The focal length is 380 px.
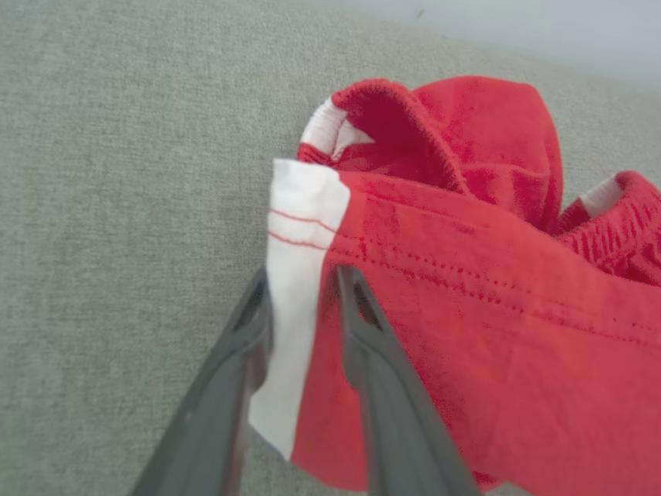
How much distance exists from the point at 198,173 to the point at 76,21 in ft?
0.27

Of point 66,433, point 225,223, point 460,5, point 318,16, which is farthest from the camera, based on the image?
point 460,5

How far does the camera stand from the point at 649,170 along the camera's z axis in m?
0.21

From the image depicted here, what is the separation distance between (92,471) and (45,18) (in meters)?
0.15

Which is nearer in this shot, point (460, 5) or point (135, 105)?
point (135, 105)

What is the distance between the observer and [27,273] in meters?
0.10

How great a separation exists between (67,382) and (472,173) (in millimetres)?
128

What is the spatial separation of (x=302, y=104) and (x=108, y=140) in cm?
7.3

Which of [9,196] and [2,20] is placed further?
[2,20]

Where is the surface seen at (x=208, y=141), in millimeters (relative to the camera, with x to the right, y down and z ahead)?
(-42, -37, 129)

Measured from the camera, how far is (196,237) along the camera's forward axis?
0.379ft

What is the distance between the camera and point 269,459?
102mm

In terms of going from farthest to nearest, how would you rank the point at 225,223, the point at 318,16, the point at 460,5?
the point at 460,5 > the point at 318,16 > the point at 225,223

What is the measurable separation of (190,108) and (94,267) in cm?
6.5

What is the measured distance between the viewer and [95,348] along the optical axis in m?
0.10

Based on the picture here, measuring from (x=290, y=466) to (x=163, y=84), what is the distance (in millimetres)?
133

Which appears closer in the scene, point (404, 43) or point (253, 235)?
point (253, 235)

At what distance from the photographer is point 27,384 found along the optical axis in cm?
8.9

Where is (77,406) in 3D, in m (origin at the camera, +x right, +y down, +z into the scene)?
(-0.064, 0.040, 0.091)

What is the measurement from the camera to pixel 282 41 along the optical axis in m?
0.16

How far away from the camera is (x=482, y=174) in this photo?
0.12 m

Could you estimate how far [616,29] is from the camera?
1.300 ft

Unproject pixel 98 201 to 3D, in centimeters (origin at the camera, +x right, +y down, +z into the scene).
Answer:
(-7.0, -1.4, 11.0)
